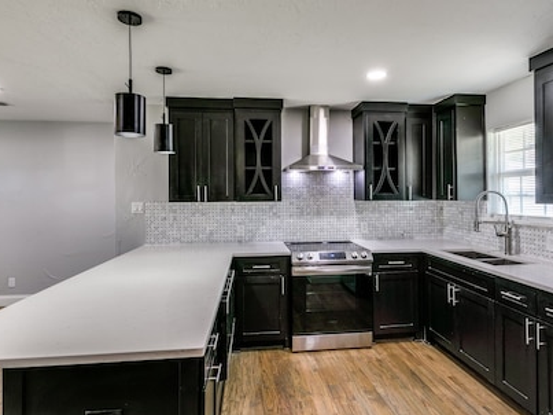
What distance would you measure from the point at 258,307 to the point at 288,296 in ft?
1.00

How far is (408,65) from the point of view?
2.71m

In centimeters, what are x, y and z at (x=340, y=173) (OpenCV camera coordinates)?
(77, -40, 424)

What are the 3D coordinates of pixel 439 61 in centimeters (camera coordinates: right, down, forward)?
(122, -109, 262)

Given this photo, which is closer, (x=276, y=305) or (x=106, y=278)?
(x=106, y=278)

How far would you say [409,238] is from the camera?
4344 mm

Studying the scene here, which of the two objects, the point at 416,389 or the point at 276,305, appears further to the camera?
the point at 276,305

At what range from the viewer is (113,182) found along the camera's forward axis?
16.8 feet

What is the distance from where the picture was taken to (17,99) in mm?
3886

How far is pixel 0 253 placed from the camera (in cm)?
512

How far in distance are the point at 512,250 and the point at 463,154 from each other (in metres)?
1.02

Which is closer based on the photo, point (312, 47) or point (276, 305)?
point (312, 47)

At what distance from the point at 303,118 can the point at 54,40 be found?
256 cm

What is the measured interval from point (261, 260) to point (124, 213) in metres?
2.11

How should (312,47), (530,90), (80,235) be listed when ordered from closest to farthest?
(312,47) → (530,90) → (80,235)

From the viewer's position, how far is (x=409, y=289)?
3620mm

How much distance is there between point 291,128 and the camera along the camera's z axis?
13.8ft

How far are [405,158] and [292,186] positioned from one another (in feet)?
4.25

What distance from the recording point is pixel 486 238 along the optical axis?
3.61 m

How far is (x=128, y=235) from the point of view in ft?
15.8

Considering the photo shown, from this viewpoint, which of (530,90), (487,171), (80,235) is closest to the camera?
(530,90)

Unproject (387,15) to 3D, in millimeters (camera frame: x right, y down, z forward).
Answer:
(612, -1048, 1925)

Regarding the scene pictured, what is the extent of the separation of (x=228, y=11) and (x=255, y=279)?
233cm
